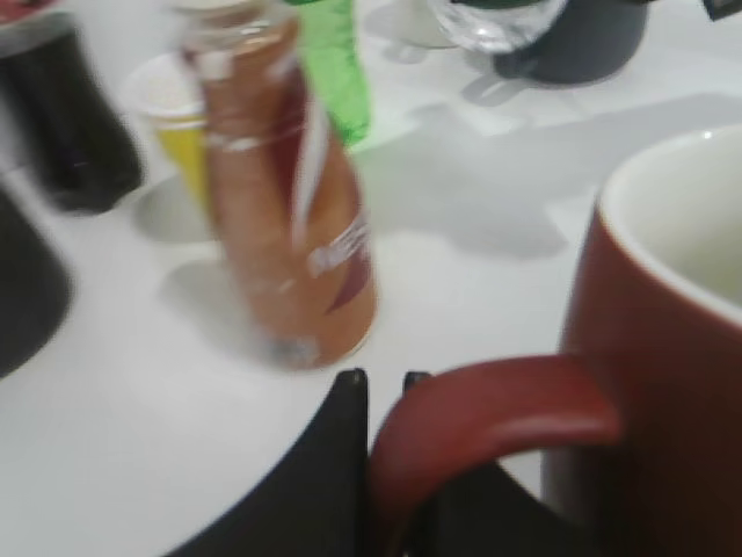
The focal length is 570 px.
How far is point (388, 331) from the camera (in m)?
0.24
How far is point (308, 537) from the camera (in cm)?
6.4
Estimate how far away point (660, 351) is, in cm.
6.2
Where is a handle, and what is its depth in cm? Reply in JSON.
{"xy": [470, 417], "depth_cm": 7.0}
